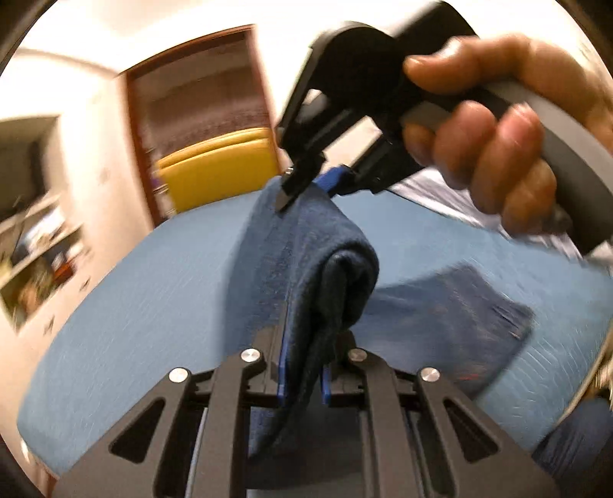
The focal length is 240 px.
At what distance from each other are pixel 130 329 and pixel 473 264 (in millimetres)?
822

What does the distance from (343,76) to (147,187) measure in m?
3.166

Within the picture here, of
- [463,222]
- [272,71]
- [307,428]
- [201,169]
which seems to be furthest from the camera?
[272,71]

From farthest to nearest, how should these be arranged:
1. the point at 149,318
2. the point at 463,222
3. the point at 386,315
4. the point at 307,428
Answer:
the point at 463,222, the point at 149,318, the point at 386,315, the point at 307,428

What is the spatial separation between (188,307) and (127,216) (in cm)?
237.4

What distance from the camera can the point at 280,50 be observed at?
1.844 meters

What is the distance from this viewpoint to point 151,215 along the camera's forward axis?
2455 mm

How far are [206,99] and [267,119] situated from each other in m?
1.363

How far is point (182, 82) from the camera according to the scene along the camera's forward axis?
2458 mm

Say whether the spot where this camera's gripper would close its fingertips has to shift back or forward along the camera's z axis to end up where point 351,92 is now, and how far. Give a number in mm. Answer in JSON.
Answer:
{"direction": "back", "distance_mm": 42}

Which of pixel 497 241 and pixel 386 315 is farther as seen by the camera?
pixel 497 241

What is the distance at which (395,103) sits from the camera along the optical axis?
86mm

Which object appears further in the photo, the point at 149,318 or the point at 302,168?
the point at 149,318

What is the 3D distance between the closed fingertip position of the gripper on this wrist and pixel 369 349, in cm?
22.0

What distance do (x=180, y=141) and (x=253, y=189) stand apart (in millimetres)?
2149

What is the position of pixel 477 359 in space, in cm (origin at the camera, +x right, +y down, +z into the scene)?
(23.0, 14.6, 22.7)

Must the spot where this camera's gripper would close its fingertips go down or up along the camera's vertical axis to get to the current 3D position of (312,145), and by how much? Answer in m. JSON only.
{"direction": "up", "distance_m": 0.095}

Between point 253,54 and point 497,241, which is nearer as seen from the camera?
point 497,241

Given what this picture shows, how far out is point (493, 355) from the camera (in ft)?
0.718

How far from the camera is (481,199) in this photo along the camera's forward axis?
0.253ft

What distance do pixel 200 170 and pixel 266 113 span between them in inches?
47.31

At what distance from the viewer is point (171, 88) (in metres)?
2.448

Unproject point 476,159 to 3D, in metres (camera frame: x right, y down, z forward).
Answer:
(0.069, -0.037, 0.072)

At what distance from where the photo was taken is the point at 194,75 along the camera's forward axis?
2456 mm

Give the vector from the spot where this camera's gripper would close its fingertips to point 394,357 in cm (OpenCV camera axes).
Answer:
(11.9, 11.0, 14.9)

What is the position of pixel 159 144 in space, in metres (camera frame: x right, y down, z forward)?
(-2.205, -1.599, 2.767)

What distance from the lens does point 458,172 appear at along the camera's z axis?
0.080m
